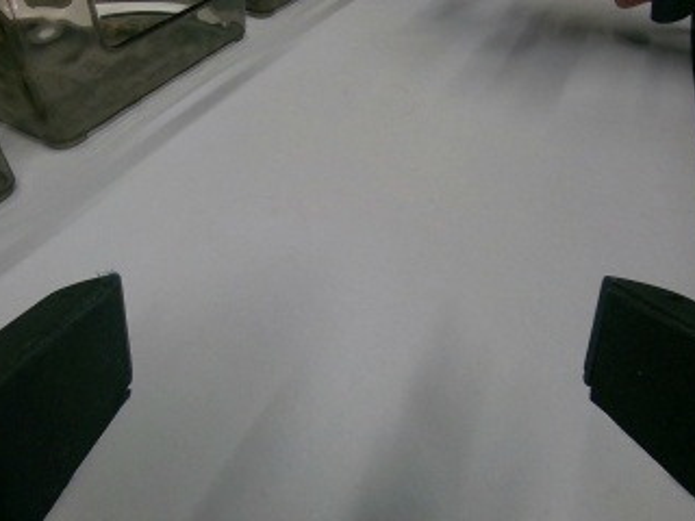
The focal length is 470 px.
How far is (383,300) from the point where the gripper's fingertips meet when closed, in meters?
0.06

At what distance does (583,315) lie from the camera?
18.0cm

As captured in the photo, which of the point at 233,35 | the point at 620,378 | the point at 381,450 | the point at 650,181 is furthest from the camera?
the point at 233,35

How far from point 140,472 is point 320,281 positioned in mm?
84

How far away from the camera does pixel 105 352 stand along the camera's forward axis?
7.1cm

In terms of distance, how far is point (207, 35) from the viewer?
0.25 meters

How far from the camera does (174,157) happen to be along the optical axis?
207 millimetres

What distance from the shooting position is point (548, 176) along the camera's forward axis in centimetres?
23.5

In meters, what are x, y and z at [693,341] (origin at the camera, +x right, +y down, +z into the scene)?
(0.050, 0.012, 0.071)

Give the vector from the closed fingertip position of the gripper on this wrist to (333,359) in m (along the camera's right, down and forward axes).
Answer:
(-0.006, 0.024, 0.039)

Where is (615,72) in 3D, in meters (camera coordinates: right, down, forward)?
(0.175, -0.123, 0.319)

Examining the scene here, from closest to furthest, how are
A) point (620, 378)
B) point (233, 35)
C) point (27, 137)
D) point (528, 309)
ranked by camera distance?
point (620, 378) < point (528, 309) < point (27, 137) < point (233, 35)

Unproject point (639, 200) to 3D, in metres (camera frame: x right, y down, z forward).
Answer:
(0.137, -0.028, 0.231)

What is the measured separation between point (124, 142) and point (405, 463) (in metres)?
0.18

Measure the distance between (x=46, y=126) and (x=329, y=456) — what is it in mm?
176

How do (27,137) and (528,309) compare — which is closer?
(528,309)

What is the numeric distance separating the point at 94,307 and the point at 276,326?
93 millimetres

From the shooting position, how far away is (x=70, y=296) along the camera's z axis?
69 millimetres

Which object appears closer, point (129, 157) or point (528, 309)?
point (528, 309)

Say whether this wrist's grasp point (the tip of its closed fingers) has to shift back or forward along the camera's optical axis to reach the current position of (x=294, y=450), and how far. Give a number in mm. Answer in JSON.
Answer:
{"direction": "forward", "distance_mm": 18}

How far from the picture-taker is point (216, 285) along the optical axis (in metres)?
0.17

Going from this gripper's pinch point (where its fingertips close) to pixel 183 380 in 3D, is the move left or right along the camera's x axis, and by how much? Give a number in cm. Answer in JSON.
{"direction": "left", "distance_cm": 5.2}

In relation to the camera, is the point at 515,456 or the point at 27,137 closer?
the point at 515,456

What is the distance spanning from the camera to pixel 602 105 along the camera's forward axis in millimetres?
288

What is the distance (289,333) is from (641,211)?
6.93 inches

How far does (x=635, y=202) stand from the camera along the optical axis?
0.23 m
